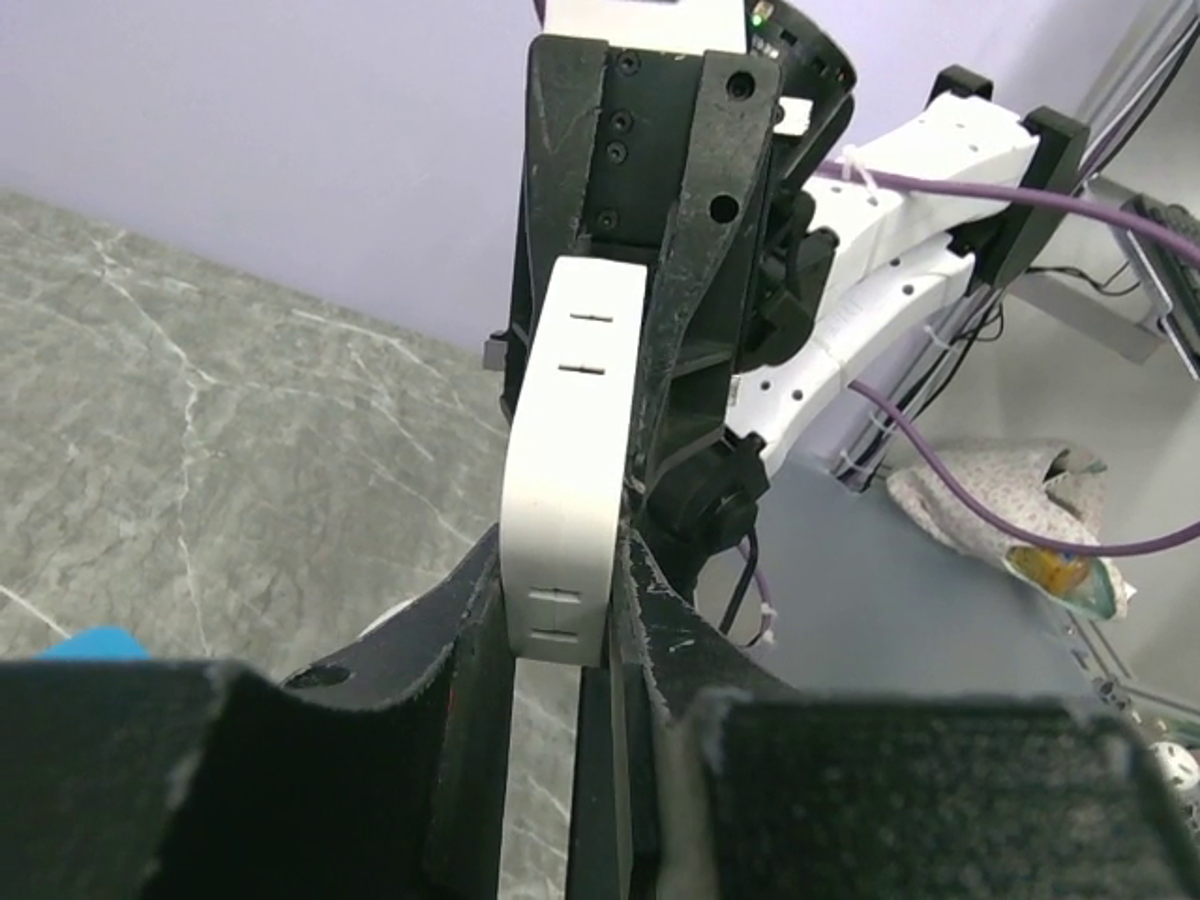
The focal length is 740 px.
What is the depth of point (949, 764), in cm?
3.2
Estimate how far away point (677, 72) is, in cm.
19.3
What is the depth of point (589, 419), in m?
0.11
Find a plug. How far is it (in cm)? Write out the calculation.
Pixel: (572, 432)
Opposite edges: (506, 452), (624, 466)
Apparent size = √((624 − 506)² + (466 − 452)²) = 119 px
Physical size ≈ 1.7 cm
Depth = focal length × physical size / apparent size = 740 × 1.7 / 119 = 10.6 cm
